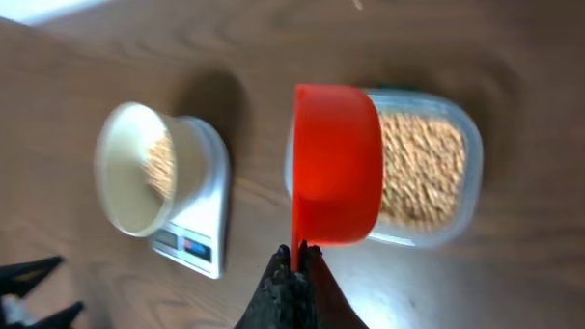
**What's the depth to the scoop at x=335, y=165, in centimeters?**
Maybe 9.6 cm.

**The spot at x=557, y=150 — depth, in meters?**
Depth: 0.256 m.

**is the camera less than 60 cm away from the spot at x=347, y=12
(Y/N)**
Y

